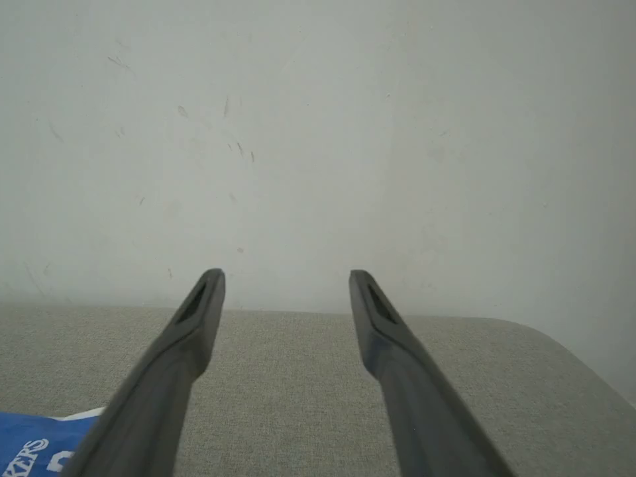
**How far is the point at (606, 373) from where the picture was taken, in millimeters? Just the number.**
643

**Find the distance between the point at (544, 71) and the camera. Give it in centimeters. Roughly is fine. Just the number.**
44

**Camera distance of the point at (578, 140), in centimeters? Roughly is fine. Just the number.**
47

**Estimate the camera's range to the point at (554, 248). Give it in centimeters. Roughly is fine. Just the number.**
54

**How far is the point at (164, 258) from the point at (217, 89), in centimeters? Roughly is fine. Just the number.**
29

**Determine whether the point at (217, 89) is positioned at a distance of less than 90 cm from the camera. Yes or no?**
Yes.

